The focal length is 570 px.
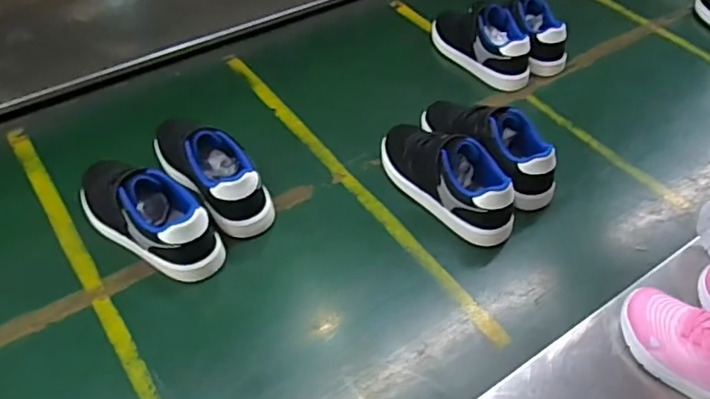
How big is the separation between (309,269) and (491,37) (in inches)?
19.72

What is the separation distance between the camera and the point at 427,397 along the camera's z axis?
57.4 cm

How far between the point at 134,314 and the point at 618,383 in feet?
1.758

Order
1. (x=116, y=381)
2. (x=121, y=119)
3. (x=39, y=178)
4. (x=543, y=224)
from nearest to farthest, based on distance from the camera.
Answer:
(x=116, y=381), (x=543, y=224), (x=39, y=178), (x=121, y=119)

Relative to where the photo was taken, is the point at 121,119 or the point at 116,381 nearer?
the point at 116,381

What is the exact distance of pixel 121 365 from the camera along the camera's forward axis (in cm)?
62.7

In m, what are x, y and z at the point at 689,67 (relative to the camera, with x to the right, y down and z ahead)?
(0.581, -0.229, 0.971)

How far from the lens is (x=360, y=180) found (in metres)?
0.805

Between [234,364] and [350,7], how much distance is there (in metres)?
0.739

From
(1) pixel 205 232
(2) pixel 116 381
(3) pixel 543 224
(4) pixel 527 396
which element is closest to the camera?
(4) pixel 527 396

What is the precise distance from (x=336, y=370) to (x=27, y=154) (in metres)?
0.562

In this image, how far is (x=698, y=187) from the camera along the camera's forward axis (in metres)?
0.760

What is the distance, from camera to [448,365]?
1.982ft

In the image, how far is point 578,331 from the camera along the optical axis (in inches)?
23.23

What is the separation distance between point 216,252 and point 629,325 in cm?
47.9

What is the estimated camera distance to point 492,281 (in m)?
0.689

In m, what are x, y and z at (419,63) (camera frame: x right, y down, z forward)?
(0.114, -0.230, 0.998)

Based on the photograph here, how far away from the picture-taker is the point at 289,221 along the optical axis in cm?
76.4

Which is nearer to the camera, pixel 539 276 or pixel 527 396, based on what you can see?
pixel 527 396

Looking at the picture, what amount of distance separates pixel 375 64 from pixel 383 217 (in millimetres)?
358

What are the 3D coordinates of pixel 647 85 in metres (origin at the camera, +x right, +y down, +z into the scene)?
(0.492, -0.190, 0.940)

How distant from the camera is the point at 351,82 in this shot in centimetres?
97.9

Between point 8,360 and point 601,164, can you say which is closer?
point 8,360
